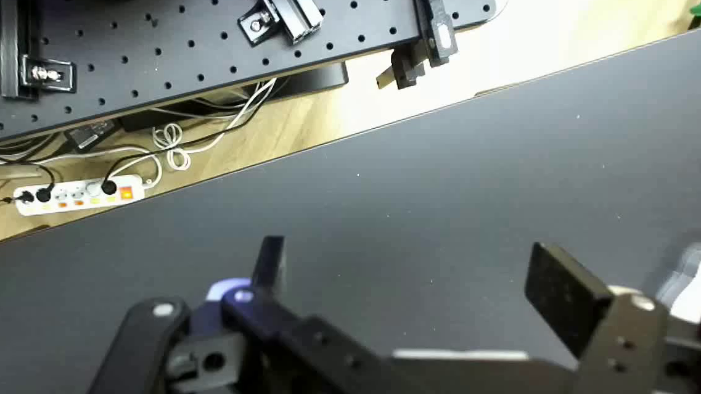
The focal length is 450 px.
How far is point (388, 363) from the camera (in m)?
0.086
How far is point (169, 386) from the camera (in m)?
0.094
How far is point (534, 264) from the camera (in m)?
0.158
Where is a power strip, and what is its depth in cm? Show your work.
Pixel: (80, 194)
Edges: (15, 202), (145, 188)
Size in pixels = √((145 - 15)² + (202 - 188)²) = 131 px
True size ≈ 34.0 cm
Depth = focal length × true size / size in pixels = 450 × 34.0 / 131 = 116.8 cm
